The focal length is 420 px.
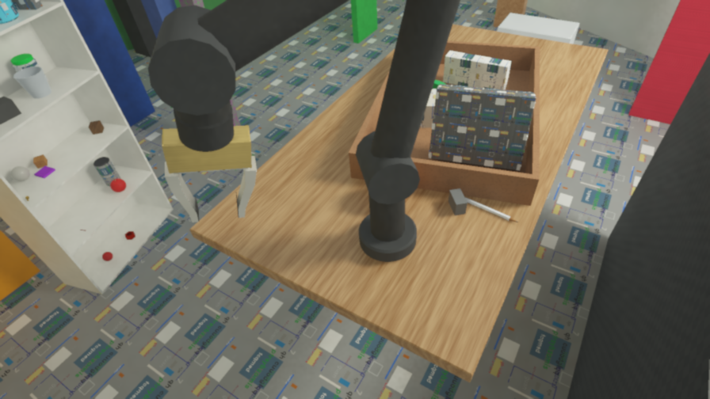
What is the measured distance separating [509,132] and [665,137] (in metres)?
0.861

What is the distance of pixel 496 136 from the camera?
92.7 centimetres

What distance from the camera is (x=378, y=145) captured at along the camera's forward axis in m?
0.662

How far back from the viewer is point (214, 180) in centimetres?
226.1

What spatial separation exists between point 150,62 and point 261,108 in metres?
2.408

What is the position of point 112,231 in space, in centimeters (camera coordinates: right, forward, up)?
(-116.4, 202.9, -15.4)

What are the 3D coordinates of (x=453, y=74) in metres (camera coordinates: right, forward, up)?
(0.289, 1.237, 0.368)

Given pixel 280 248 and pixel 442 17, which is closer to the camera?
pixel 442 17

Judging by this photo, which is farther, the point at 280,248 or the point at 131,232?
the point at 131,232

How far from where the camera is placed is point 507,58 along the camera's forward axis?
127.9cm

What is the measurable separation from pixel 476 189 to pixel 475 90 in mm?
216

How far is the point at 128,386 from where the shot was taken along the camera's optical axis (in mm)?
1490

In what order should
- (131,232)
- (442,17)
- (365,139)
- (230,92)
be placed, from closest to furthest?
(230,92), (442,17), (365,139), (131,232)

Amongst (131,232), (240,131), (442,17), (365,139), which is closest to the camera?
(442,17)

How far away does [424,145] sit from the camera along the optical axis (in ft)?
3.476

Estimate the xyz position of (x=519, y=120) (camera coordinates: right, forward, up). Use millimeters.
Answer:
(350, 898, 168)

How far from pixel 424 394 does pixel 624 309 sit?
672 millimetres

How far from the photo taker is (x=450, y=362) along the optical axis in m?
0.665

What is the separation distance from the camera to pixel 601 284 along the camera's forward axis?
1.551 metres

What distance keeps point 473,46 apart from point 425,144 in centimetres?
43.7

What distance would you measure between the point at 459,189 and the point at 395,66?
389mm

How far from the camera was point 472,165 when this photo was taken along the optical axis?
0.994 meters
